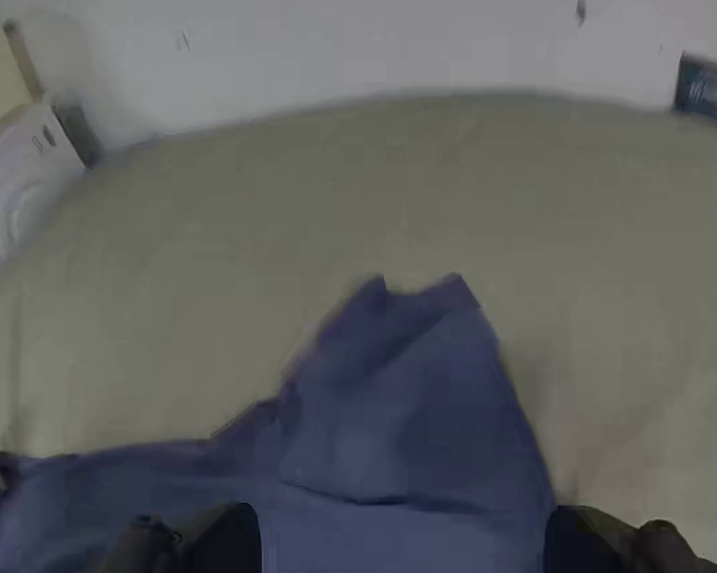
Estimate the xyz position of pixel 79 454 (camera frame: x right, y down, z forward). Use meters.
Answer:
(-0.275, 0.147, 0.280)

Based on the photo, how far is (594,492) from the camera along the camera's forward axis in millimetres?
166

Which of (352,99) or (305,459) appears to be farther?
(352,99)

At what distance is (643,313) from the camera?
0.23m

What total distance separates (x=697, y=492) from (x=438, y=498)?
0.17 metres

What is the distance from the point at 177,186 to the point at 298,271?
419 millimetres

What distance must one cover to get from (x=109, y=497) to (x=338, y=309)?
0.25m

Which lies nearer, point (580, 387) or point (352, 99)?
point (580, 387)

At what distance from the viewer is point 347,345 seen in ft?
0.92

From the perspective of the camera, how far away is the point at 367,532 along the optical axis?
0.19m

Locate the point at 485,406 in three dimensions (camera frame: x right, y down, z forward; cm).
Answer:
(7.9, 7.5, 22.0)

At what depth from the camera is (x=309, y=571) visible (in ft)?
0.58

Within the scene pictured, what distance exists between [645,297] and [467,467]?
19.7 centimetres

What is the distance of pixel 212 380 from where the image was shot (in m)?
0.30

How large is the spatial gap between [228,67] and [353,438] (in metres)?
1.01

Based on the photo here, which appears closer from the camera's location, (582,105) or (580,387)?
(580,387)

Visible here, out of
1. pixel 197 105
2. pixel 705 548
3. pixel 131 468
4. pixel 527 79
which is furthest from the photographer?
pixel 197 105

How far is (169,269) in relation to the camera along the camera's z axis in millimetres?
436

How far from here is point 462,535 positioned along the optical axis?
17.3 centimetres

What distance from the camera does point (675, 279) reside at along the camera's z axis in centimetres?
24.3

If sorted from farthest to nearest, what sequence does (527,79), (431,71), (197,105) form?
(197,105) > (431,71) > (527,79)

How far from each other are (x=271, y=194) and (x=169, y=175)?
34.7cm

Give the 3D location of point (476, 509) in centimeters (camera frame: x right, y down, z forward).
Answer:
(6.4, 12.4, 17.9)
